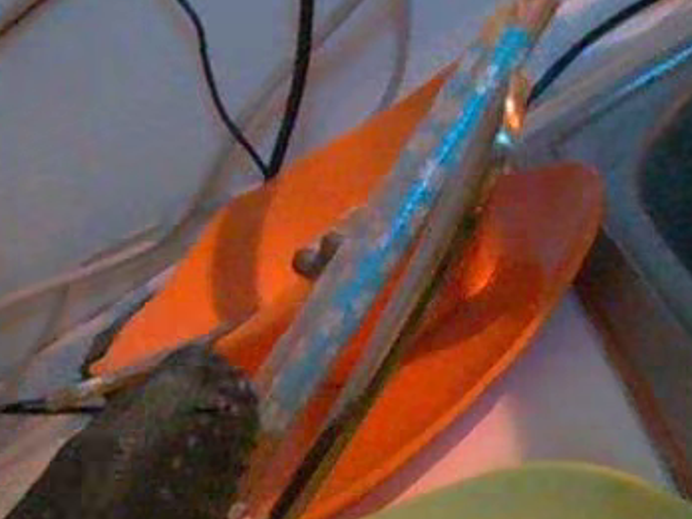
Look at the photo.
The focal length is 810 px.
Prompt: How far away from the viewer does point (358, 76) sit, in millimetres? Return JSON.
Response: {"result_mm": 458}

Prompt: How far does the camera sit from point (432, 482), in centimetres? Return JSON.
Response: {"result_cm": 22.0}

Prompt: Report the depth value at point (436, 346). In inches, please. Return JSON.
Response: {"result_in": 10.9}

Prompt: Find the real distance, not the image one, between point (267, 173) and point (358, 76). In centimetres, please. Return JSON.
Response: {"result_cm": 7.5}

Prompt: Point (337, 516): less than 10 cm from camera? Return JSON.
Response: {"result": false}

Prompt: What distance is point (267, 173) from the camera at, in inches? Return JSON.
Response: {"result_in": 18.2}

